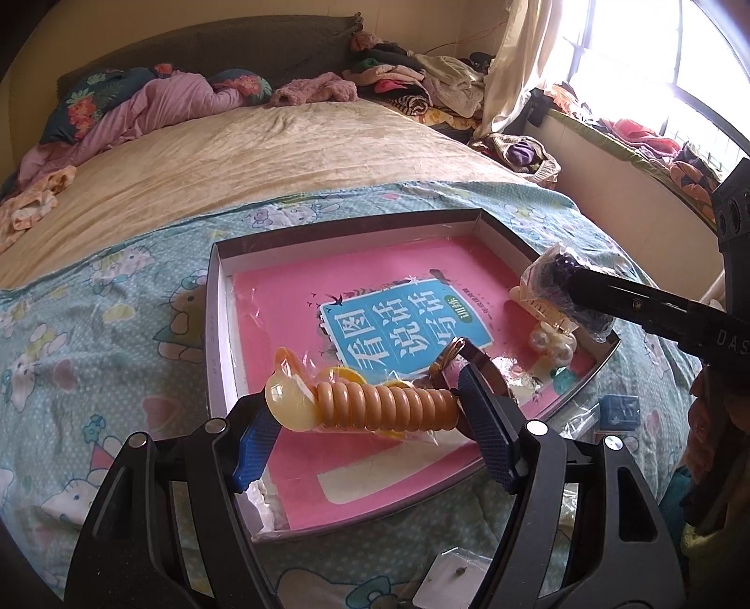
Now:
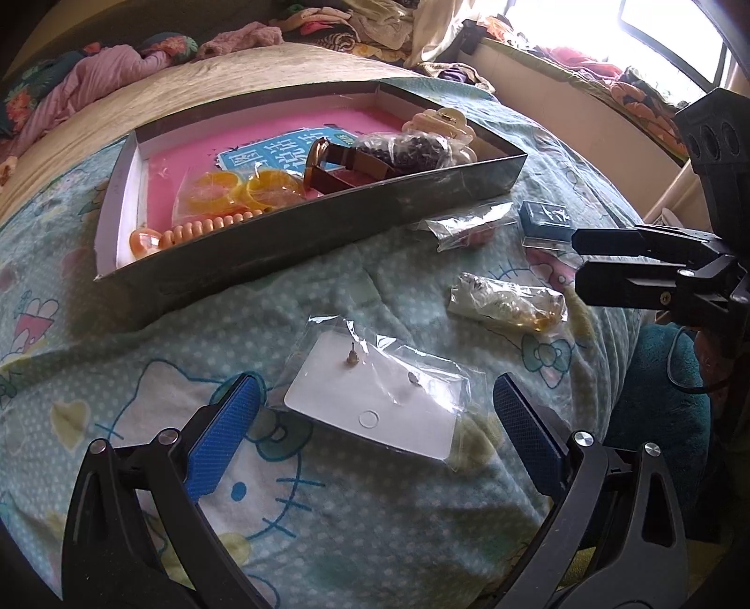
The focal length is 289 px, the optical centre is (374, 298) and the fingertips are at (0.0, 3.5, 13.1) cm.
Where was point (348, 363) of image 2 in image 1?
[457, 573]
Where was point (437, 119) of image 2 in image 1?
[544, 292]
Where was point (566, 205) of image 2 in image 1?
[637, 378]
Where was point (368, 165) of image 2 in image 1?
[497, 380]
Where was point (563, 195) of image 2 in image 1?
[636, 363]
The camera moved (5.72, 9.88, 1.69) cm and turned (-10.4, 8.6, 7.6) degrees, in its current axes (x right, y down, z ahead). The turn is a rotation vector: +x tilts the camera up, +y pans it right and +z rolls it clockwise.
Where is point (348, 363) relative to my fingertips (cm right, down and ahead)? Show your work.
Match in image 1: (457, 573)
Lens distortion: too large to triangulate
Estimated depth ≈ 11.4 cm
Right of the camera = (x − centre x) × depth ÷ focal length = (348 − 374) × 11.4 ÷ 289 = -1.0 cm
Down from the camera = (y − centre y) × depth ÷ focal length = (363 − 298) × 11.4 ÷ 289 = 2.6 cm
Offset = (right, down, depth) − fingertips = (-1.0, 2.6, 11.4) − (0.0, 3.5, 13.1) = (-1.0, -0.9, -1.7) cm
Between the fingers? maybe
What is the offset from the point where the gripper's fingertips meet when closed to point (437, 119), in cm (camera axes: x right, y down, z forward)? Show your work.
Match in image 1: (544, 292)
Lens distortion: too large to triangulate
Estimated depth ≈ 21.4 cm
Right of the camera ≈ 5.5 cm
Down from the camera ≈ -15.7 cm
Offset = (right, down, depth) − fingertips = (5.5, -15.7, 21.4) − (0.0, 3.5, 13.1) = (5.5, -19.2, 8.3) cm
Between the fingers? no
